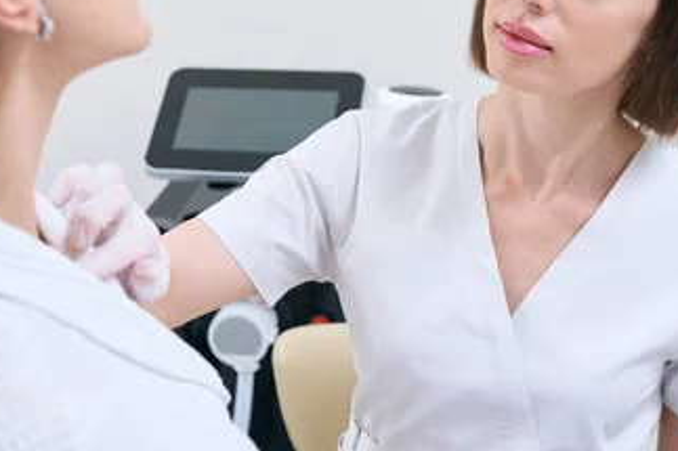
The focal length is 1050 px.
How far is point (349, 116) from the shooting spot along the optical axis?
3.60 feet

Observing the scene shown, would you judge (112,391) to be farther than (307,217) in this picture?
No

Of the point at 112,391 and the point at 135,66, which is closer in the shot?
the point at 112,391

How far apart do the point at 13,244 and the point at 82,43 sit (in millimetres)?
124

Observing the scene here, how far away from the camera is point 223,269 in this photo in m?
1.02

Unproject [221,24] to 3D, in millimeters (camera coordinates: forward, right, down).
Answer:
(1786, -203, -348)

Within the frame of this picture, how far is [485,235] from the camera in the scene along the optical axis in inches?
39.9

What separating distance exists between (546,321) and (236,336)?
1.63 feet

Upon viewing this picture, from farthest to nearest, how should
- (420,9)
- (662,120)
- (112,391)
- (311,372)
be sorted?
(420,9) → (311,372) → (662,120) → (112,391)

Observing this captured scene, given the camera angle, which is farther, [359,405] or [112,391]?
[359,405]

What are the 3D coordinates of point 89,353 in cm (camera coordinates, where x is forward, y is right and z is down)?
(55, -13, 7)

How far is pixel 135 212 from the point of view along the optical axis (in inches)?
32.4

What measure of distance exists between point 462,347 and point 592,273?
14 cm

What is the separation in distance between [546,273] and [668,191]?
0.48ft

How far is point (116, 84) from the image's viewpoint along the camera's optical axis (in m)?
1.84

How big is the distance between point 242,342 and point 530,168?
488mm

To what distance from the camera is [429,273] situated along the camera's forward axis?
1012 millimetres

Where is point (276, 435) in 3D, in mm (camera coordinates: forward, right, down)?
(1465, -88, 290)

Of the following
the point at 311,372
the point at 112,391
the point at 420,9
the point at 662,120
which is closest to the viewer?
the point at 112,391

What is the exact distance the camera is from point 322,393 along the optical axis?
4.01 ft

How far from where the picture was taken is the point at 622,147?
1052 millimetres

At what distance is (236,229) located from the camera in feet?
3.38

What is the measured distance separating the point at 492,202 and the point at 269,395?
0.54 metres
